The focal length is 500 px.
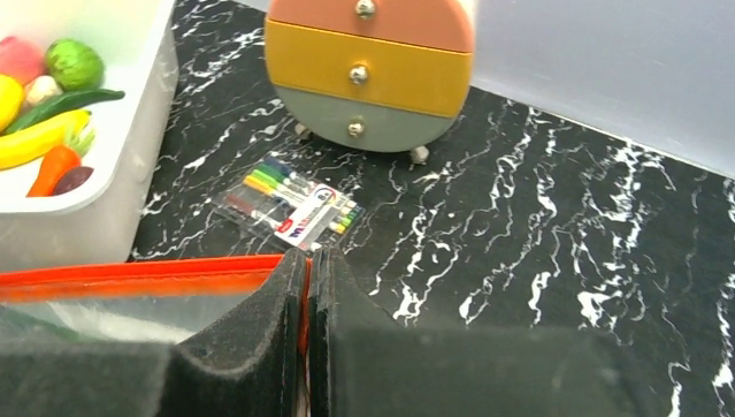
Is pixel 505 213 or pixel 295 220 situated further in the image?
pixel 505 213

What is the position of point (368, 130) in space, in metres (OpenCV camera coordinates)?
(0.000, -0.093, 0.595)

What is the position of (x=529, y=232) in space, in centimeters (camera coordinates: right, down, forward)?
(18.4, 2.7, 58.0)

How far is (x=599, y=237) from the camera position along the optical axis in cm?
58.2

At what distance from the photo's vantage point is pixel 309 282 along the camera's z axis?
0.13 meters

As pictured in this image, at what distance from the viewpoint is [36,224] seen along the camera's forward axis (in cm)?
38.9

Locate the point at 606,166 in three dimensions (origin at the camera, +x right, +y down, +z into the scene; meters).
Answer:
(0.309, -0.055, 0.662)

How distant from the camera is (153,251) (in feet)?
1.73

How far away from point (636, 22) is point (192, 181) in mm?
574

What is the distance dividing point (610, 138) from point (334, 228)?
16.28 inches

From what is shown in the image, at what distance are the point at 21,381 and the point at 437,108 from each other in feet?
1.78

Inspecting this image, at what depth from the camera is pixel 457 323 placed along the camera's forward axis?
0.50m

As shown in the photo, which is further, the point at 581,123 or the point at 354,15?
the point at 581,123

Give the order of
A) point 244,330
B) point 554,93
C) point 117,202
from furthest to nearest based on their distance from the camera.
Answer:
point 554,93 > point 117,202 > point 244,330

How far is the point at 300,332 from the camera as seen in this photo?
11.9 centimetres

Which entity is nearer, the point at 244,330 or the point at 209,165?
the point at 244,330

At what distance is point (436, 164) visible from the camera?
0.65 metres

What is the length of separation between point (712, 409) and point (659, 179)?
0.30m

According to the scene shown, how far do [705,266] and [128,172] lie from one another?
62.0 cm

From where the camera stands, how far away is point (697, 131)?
66.4cm

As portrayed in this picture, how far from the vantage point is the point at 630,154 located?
26.72 inches

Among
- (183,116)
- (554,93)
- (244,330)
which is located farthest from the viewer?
(554,93)

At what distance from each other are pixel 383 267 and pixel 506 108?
0.34 m
